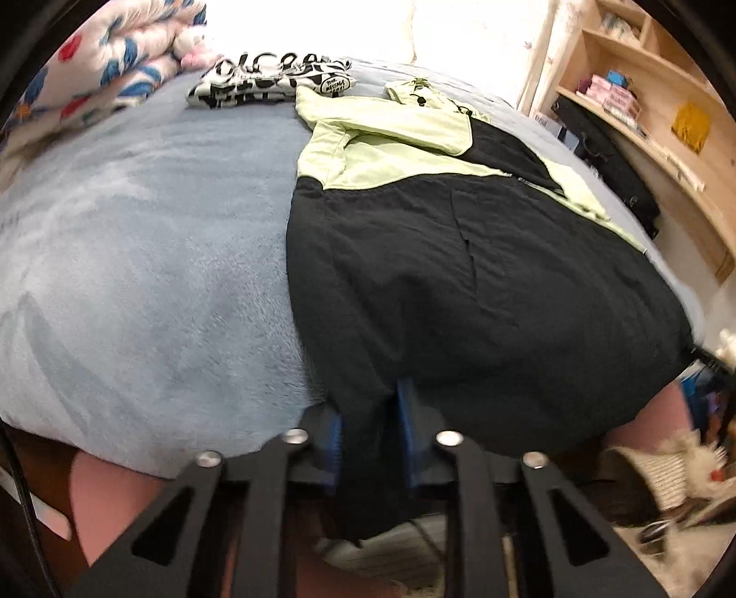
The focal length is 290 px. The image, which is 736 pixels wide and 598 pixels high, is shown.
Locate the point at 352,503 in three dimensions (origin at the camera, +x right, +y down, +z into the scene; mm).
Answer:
(-6, 76, 86)

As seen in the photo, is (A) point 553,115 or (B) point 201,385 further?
(A) point 553,115

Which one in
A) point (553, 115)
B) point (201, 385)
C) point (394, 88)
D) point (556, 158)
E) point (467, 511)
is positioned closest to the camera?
point (467, 511)

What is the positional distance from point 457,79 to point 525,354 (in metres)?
1.46

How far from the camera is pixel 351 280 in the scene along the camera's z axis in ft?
0.42

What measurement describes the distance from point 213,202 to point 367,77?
0.69 m

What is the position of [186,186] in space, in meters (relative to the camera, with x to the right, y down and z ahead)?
(-0.135, -0.086, 0.170)

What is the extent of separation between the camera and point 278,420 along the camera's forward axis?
0.10 meters

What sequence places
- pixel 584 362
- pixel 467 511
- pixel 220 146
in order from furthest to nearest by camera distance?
1. pixel 220 146
2. pixel 584 362
3. pixel 467 511

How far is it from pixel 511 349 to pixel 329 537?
0.11 metres

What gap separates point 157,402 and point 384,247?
0.430ft

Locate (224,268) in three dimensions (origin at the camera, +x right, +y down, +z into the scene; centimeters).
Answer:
(-7.1, -1.6, 12.8)

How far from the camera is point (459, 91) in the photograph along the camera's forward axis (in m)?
0.77

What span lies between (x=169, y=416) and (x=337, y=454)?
7.4cm

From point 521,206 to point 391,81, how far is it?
647 millimetres

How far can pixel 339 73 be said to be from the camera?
0.38 metres

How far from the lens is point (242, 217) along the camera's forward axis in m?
0.15

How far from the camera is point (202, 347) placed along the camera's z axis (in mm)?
107

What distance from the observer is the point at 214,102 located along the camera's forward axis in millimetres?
342

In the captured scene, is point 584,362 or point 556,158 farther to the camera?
point 556,158

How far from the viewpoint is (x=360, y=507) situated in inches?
3.39

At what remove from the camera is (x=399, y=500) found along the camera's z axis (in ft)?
0.29

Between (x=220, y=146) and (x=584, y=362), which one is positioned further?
(x=220, y=146)
